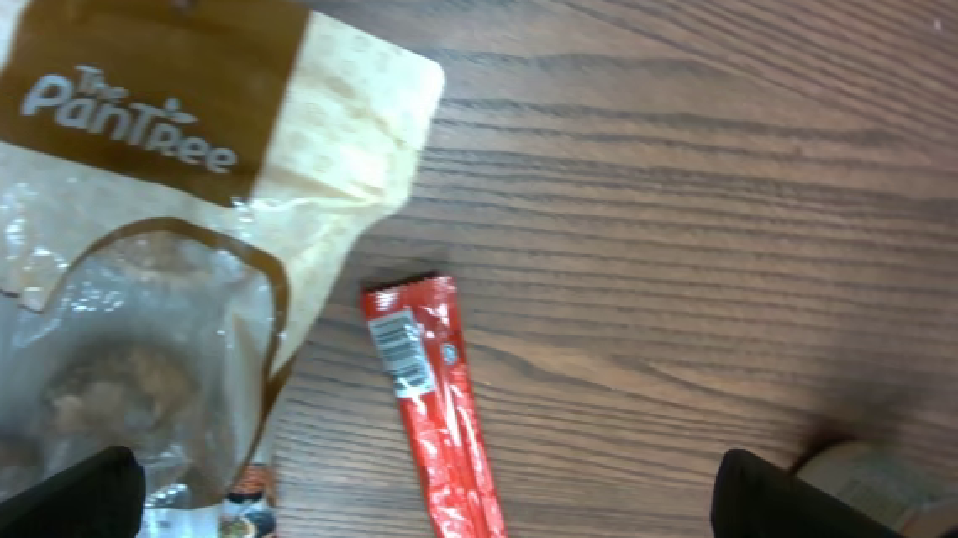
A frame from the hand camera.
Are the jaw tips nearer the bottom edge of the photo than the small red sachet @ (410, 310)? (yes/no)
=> Yes.
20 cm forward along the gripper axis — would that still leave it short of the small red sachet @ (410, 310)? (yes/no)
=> no
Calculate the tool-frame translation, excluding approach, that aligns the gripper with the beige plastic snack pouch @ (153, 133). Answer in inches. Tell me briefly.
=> Move 2.8 in to the left and 1.7 in up.
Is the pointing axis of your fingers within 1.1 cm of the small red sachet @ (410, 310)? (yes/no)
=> no
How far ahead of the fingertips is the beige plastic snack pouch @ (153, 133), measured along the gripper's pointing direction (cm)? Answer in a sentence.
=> Along the tool axis, the beige plastic snack pouch @ (153, 133) sits beyond the tool tip by 7.9 cm.
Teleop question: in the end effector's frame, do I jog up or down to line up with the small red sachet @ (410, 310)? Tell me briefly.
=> It's down in the gripper's frame.
